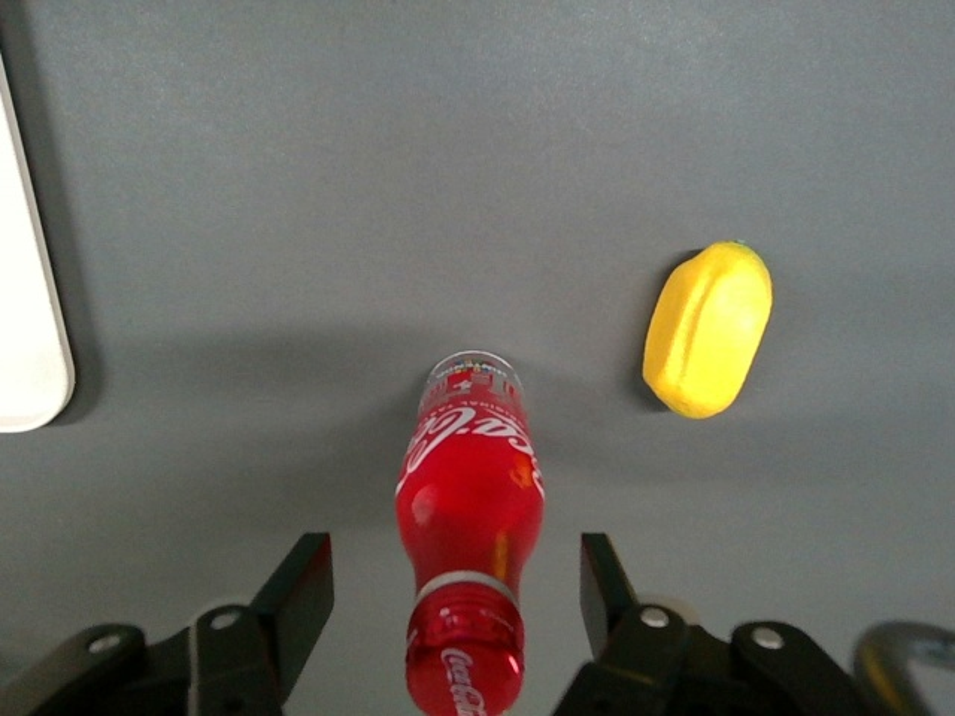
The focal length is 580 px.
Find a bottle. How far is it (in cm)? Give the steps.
Location: (469, 498)
Endpoints: (400, 533), (537, 533)
Size in the image = 537 − 400 = 137 px
Real size ≈ 4.2 cm
Depth = focal length × real size / size in the image = 580 × 4.2 / 137 = 17.8 cm
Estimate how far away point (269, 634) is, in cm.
10.9
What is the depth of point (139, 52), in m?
0.253
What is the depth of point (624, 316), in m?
0.290
